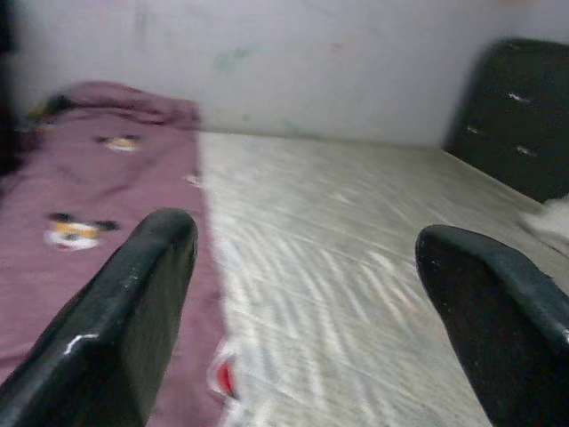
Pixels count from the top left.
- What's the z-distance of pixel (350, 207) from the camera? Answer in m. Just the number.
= 1.070
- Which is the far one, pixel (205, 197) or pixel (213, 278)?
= pixel (205, 197)
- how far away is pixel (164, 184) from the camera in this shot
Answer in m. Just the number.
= 0.930
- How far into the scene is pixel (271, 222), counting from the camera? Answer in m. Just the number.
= 0.910
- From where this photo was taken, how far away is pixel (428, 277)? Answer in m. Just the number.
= 0.096
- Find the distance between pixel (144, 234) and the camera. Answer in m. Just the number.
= 0.082
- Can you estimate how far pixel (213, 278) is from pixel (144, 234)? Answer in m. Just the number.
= 0.604
